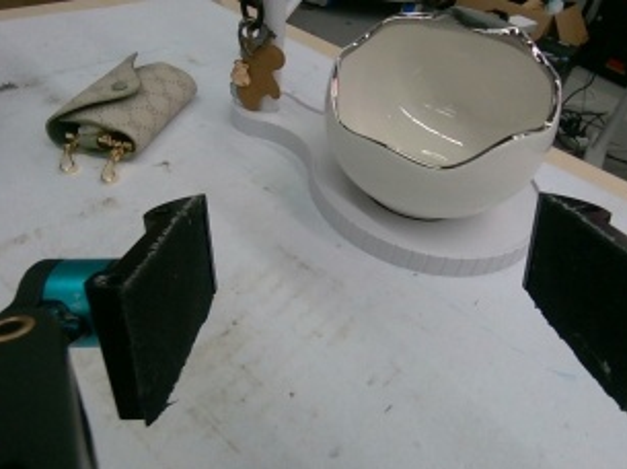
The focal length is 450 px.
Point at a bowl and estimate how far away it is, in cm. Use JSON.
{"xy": [445, 114], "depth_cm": 31.8}
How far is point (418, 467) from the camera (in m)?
0.183
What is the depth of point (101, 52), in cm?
42.5
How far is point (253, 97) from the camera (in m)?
0.347
